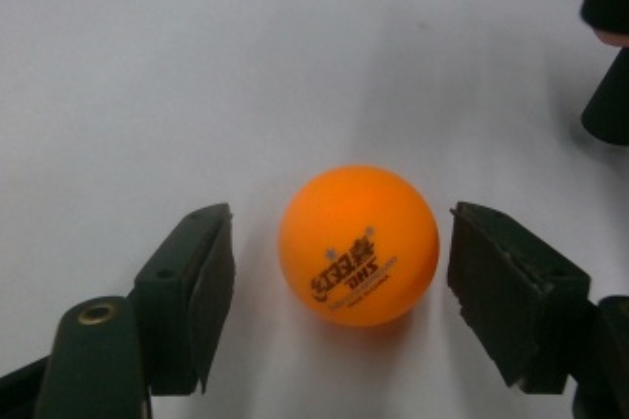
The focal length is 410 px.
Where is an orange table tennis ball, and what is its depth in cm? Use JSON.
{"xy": [359, 229], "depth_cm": 8.6}
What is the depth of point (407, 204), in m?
0.09
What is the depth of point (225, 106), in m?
0.16
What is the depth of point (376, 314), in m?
0.09
